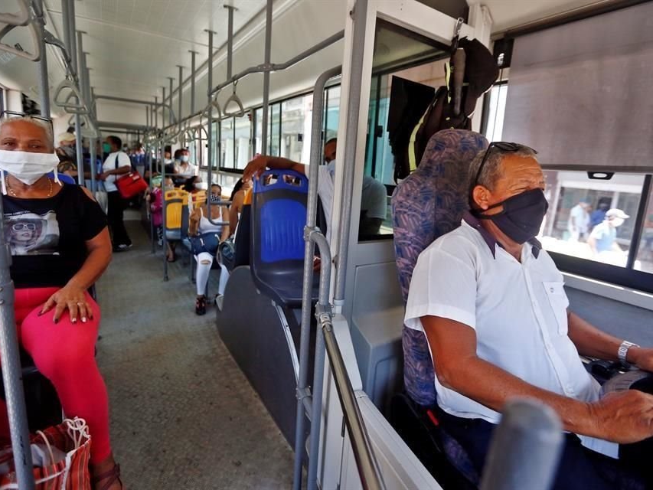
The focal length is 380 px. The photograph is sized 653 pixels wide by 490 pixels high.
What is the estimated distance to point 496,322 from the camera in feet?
3.49

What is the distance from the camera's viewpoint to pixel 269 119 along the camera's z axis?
6.26 m

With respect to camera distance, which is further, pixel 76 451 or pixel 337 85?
pixel 337 85

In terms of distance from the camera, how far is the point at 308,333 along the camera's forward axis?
1.29 metres

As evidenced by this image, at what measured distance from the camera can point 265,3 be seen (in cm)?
338

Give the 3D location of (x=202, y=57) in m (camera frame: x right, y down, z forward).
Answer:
(-1.69, -2.55, 5.11)

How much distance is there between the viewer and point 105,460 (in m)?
1.25

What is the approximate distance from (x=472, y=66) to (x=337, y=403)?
143 cm

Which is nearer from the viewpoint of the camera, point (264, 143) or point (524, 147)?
point (524, 147)

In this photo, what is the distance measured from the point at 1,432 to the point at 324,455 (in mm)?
1060

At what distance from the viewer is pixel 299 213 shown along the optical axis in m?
2.23

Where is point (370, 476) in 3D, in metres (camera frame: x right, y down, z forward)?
(0.07, 0.37, 0.60)

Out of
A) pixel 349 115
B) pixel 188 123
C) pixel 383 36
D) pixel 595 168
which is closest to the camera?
pixel 349 115

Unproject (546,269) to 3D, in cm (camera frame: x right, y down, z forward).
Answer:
(73, 8, 127)

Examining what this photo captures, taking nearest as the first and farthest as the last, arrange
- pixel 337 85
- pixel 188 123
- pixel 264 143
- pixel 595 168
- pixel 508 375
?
1. pixel 508 375
2. pixel 595 168
3. pixel 264 143
4. pixel 337 85
5. pixel 188 123

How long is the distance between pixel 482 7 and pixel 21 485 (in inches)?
87.4

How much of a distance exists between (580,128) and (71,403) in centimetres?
228

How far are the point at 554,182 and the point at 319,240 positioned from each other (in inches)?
59.2

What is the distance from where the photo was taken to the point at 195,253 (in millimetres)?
3634

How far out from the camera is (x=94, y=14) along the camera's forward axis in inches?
154

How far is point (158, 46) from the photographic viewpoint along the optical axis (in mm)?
4827

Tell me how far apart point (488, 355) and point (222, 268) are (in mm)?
2497

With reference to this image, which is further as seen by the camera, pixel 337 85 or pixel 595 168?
pixel 337 85
